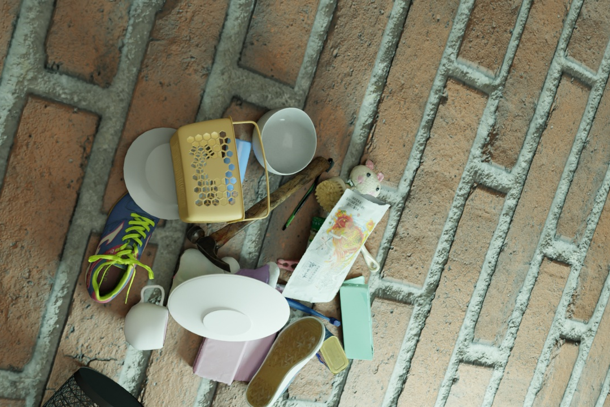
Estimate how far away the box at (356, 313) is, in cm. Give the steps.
Edges: (353, 277), (360, 359)
True size across the view: about 19.3 cm
Size in the image = sqrt((360 - 353)^2 + (359 - 277)^2) = 82 px
Focal length: about 520 px
Depth = focal length * true size / size in the image = 520 * 19.3 / 82 = 122.4 cm
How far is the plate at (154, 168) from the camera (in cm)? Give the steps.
Edges: (156, 128), (160, 219)
True size across the view: about 16.8 cm
Size in the image = sqrt((160 - 156)^2 + (219 - 128)^2) = 91 px
Depth = focal length * true size / size in the image = 520 * 16.8 / 91 = 96.0 cm
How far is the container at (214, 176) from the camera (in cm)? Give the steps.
Edges: (220, 118), (220, 223)
True size across the view: about 18.8 cm
Size in the image = 223 - 118 = 105 px
Depth = focal length * true size / size in the image = 520 * 18.8 / 105 = 93.1 cm
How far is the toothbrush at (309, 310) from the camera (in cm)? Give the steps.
Edges: (287, 301), (340, 323)
True size across the view: about 12.7 cm
Size in the image = sqrt((340 - 287)^2 + (323 - 301)^2) = 57 px
Depth = focal length * true size / size in the image = 520 * 12.7 / 57 = 115.9 cm
